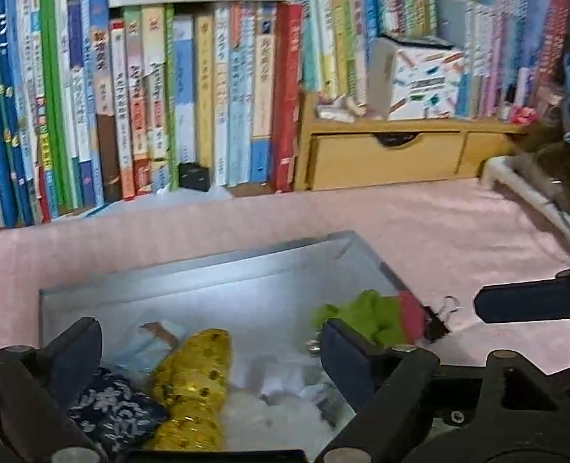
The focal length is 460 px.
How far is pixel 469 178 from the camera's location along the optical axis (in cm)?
66.4

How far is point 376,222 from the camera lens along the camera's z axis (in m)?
0.541

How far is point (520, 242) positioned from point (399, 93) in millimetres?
244

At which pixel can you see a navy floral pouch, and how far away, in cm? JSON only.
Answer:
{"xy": [118, 409], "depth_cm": 24.9}

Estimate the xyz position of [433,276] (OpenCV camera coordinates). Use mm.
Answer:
(157, 48, 469)

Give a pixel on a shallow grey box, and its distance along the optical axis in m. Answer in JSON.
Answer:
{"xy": [193, 279], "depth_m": 0.401}

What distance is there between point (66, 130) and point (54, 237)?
0.116 m

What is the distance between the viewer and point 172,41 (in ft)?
1.533

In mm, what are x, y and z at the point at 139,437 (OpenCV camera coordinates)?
(-79, 119, 236)

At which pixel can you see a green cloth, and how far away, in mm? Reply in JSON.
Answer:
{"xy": [373, 313], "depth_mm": 321}

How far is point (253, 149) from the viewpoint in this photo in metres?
0.568

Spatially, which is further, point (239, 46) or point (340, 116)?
point (340, 116)

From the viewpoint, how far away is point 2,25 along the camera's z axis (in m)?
0.334

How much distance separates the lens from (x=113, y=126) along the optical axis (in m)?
0.474

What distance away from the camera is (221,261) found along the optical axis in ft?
1.344

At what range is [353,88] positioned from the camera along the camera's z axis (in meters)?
0.598

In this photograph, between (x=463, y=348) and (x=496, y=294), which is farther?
(x=463, y=348)

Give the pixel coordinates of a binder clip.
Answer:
[447, 307]

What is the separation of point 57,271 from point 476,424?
1.378 ft

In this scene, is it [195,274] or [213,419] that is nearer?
[213,419]

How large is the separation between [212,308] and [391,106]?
13.65 inches
